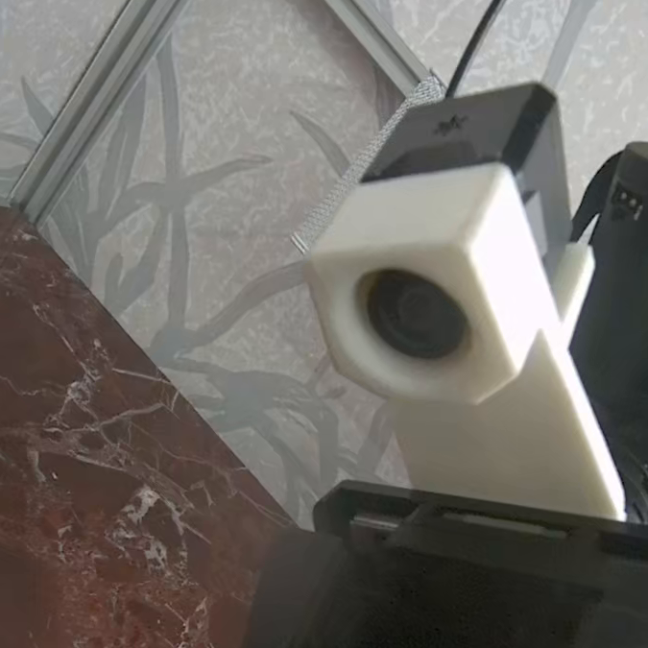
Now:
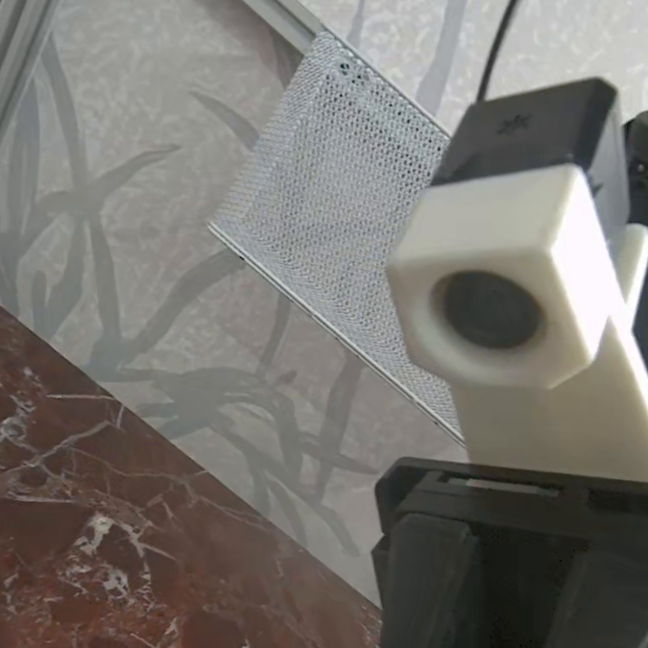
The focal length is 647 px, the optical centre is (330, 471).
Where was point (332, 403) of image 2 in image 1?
[375, 425]
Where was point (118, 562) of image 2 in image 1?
[159, 535]
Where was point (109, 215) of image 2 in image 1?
[194, 212]
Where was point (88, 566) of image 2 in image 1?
[133, 533]
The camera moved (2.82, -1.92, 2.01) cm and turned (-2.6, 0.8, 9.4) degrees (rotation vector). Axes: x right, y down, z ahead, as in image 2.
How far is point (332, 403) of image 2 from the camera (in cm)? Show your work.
Same point in image 1: (375, 425)
Lens distortion: small
Without the rotation = (375, 425) rotated by (2.6, -0.8, -9.4) degrees = (356, 390)
Shift in x = 356 - 332 = 24 px
Pixels from centre = 356 - 330 = 26 px
Depth = (focal length · move right - pixels from centre · move ahead) / shift = (647 · 2.82 - 26 · 2.01) / 24 = (1824.54 - 52.26) / 24 = 1772.28 / 24 = 73.8 cm
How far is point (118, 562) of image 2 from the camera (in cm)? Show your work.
Same point in image 1: (159, 535)
Lens distortion: small
Without the rotation = (159, 535) rotated by (2.6, -0.8, -9.4) degrees = (160, 534)
Shift in x = 160 - 118 = 42 px
Pixels from centre = 160 - 330 = -170 px
Depth = (focal length · move right - pixels from centre · move ahead) / shift = (647 · 2.82 - (-170) · 2.01) / 42 = (1824.54 - (-341.7)) / 42 = 2166.24 / 42 = 51.6 cm
